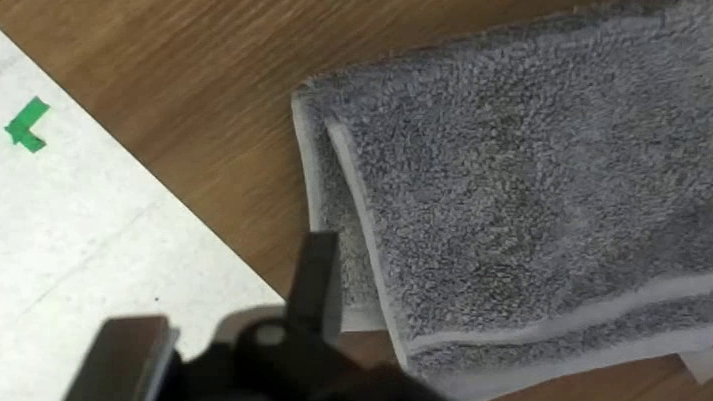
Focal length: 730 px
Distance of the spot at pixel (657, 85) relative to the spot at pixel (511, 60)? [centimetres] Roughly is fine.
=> 6
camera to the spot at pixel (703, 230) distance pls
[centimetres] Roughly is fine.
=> 31
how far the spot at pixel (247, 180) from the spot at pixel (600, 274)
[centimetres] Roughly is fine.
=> 16
